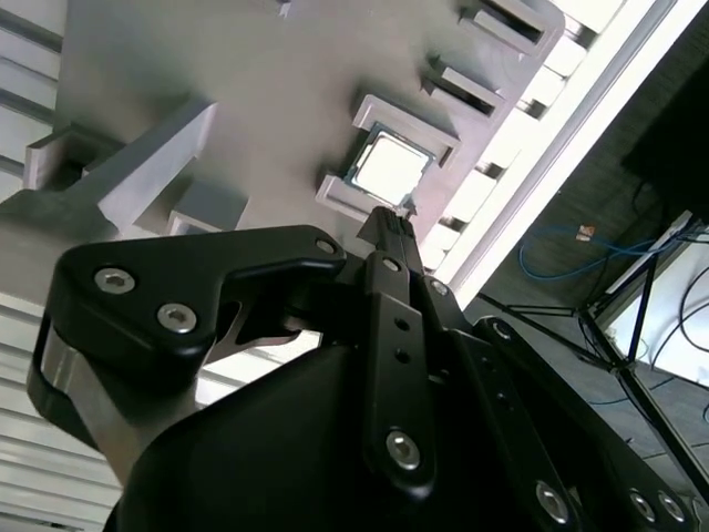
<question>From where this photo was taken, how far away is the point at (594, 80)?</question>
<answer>Somewhere near 23.1 centimeters.</answer>
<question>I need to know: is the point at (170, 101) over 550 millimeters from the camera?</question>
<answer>No</answer>
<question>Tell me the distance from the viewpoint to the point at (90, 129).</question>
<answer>It's 23.7 centimeters away.</answer>
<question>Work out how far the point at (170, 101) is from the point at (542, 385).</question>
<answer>I get 22.1 centimeters.</answer>
